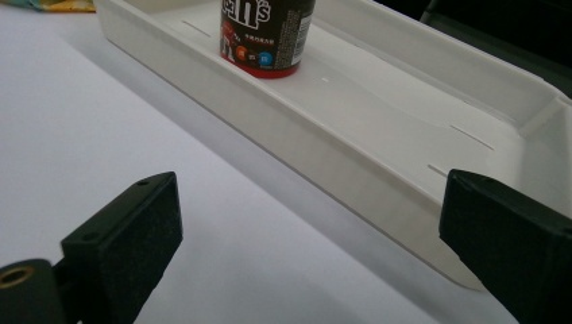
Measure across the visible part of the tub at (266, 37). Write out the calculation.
True span ≈ 6.1 cm
Edges: (220, 39), (305, 39)
Span in the image = 305 − 220 = 85 px
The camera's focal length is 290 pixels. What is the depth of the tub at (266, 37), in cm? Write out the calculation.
Distance = focal length × true span / span in the image = 290 × 6.1 / 85 = 20.8 cm
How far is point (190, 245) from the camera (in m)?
0.127
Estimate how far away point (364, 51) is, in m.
0.292
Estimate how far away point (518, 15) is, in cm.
130.7
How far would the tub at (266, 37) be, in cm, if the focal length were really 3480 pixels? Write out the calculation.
Distance = focal length × true span / span in the image = 3480 × 6.1 / 85 = 249.7 cm
